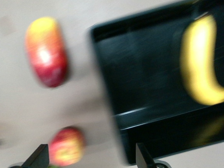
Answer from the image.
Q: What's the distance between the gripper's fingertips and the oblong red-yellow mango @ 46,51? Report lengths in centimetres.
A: 16.5 cm
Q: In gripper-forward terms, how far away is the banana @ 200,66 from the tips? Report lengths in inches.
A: 5.1 in
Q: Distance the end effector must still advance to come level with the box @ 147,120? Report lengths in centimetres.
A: 18.2 cm
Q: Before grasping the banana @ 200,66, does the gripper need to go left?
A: no
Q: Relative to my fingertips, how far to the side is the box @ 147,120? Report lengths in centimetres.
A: right by 11.5 cm
